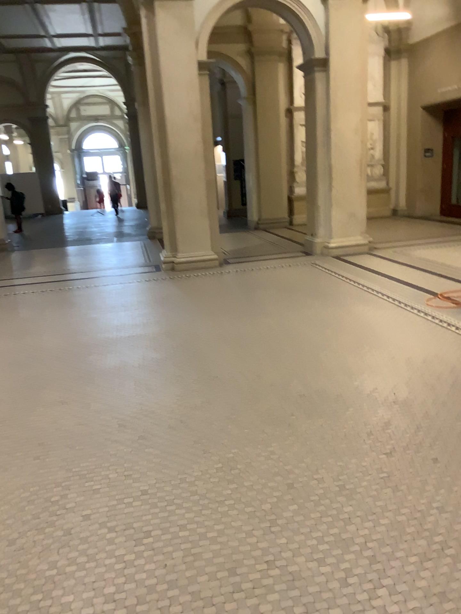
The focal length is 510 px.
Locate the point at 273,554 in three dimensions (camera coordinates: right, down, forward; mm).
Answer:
(181, 1038, 2082)

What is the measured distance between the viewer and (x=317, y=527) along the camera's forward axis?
2.21 metres

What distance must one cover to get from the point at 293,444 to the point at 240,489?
0.52 metres

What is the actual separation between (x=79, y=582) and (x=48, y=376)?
2.33 m

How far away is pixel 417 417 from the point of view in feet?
10.2

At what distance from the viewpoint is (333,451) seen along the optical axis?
9.22ft

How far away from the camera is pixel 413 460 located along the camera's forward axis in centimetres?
267

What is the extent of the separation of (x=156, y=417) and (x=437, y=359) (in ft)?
7.31

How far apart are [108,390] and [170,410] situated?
0.62 metres

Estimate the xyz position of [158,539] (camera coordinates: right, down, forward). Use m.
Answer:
(-0.31, 1.04, 2.20)

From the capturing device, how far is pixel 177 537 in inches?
87.0

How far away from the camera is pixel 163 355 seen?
14.6ft

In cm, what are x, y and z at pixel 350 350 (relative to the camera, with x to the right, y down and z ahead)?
(103, 42, 432)

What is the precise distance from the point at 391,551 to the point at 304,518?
1.27ft

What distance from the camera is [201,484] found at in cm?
257

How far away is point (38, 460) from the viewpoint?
2.89 meters

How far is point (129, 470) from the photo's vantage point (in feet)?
8.98

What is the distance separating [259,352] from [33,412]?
73.5 inches
